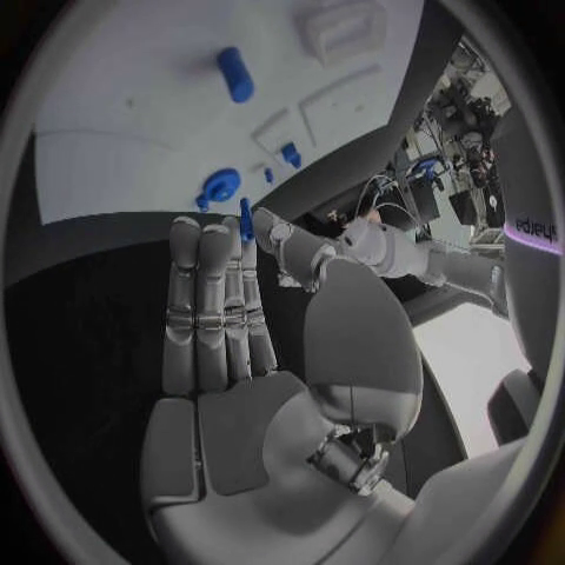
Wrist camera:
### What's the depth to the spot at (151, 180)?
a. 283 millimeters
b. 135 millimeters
b

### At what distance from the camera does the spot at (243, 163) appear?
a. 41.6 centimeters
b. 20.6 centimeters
b

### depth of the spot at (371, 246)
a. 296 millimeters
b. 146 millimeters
a

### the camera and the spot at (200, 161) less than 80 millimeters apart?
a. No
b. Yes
a

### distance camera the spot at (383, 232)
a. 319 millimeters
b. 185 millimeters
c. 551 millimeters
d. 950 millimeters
a

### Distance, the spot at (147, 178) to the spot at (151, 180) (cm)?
0.6 centimeters

